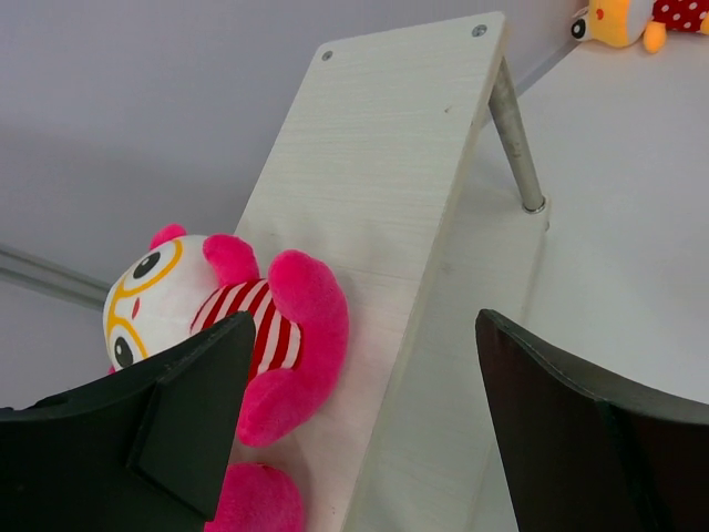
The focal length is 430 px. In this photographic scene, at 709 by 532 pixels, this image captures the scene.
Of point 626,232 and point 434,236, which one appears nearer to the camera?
point 434,236

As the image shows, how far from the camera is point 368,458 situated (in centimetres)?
26.0

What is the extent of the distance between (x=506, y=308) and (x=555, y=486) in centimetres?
47.3

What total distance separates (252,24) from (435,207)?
355 mm

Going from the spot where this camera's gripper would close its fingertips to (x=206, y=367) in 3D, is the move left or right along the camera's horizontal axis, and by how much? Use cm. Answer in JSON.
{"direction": "left", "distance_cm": 3.9}

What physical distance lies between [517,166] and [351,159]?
22.6 cm

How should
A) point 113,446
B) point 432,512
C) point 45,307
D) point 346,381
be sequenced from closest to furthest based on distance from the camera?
point 113,446 → point 346,381 → point 432,512 → point 45,307

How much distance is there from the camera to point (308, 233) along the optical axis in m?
0.354

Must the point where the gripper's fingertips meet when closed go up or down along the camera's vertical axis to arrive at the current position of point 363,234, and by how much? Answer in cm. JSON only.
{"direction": "up", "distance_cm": 4.3}

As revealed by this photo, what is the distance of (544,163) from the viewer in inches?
26.05

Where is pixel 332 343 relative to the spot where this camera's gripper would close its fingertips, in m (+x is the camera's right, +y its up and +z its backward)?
(-0.018, -0.028, -0.118)

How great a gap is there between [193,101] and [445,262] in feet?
1.265

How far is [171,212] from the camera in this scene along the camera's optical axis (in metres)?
0.603

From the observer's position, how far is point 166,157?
1.806 feet

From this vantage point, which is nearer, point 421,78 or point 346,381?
point 346,381

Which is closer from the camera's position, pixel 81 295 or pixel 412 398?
pixel 412 398

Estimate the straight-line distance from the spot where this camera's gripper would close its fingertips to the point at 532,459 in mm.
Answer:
68

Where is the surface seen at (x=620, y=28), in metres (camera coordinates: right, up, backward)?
(0.388, 0.354, -0.636)

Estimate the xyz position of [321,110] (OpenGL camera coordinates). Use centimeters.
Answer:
(-3.6, 14.8, -40.8)

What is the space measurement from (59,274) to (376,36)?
0.504m

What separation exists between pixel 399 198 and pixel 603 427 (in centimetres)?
26.4

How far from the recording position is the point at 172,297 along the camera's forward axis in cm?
27.5

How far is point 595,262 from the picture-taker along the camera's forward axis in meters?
0.569

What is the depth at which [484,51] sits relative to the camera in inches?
13.27

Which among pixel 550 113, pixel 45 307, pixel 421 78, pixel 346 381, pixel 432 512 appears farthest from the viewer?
pixel 550 113

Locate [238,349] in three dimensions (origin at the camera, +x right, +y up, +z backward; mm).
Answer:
(-37, -25, -132)

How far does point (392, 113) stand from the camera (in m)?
0.360
